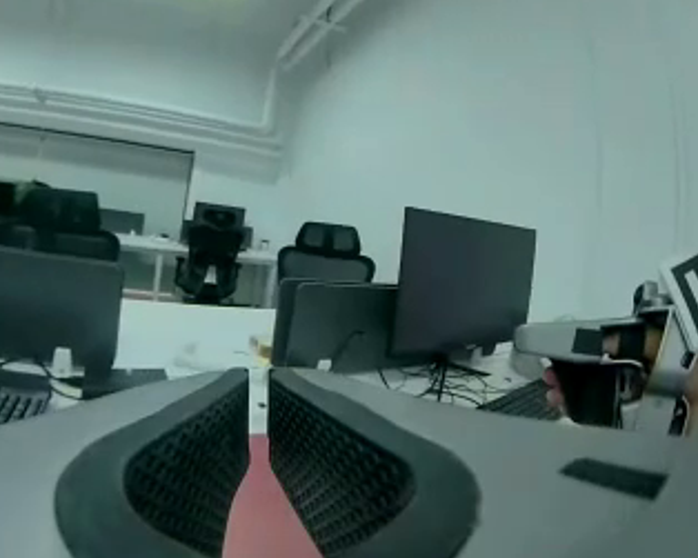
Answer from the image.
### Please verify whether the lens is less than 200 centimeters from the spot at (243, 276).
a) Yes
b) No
b) No

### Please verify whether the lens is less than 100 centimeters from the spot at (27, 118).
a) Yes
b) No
b) No

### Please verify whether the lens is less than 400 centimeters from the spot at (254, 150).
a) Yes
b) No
a) Yes

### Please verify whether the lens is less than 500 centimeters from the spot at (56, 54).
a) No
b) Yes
b) Yes

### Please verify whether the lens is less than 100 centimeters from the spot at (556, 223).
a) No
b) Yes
a) No

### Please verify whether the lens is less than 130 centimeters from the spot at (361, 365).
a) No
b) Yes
b) Yes

